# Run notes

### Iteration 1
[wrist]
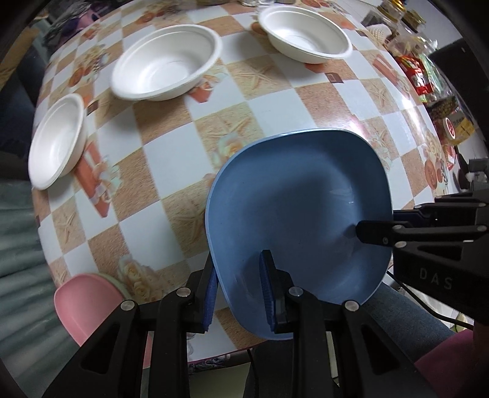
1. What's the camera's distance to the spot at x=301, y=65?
18.9 centimeters
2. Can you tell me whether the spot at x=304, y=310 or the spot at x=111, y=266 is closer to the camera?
the spot at x=304, y=310
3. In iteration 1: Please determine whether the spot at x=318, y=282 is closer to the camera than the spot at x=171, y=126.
yep
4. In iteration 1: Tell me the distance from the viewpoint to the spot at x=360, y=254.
13.6 centimeters

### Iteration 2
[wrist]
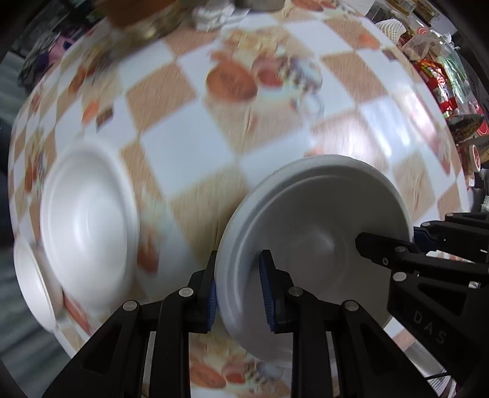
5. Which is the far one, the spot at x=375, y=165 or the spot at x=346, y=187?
the spot at x=375, y=165
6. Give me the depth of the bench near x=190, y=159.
13.9 centimeters
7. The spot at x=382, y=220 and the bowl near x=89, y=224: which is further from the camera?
the bowl near x=89, y=224
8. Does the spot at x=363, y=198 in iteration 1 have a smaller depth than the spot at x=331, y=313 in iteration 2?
nope
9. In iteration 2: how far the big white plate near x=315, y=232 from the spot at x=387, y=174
9.4 centimeters
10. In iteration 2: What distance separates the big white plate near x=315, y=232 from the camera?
13.0 centimeters
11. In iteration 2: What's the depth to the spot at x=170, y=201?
13.9 centimeters
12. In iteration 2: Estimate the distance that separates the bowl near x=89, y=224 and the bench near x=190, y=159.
12.3 centimeters
